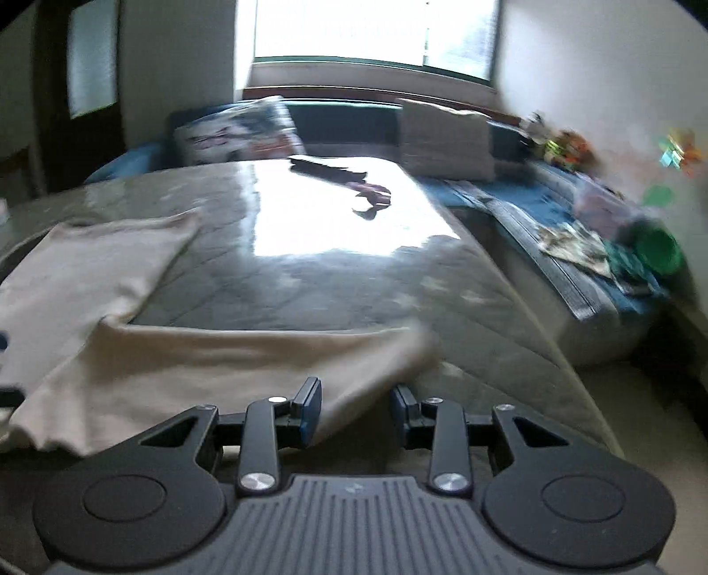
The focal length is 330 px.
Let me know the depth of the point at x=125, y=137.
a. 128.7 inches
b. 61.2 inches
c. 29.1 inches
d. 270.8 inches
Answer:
b
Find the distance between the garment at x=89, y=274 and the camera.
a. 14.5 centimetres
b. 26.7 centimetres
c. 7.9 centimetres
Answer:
b
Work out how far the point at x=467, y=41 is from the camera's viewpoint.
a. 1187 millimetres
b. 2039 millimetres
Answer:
b
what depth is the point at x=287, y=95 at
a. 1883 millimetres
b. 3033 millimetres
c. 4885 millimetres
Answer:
a
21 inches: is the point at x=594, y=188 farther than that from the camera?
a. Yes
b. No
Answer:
a
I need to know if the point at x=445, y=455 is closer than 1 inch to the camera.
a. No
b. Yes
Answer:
a
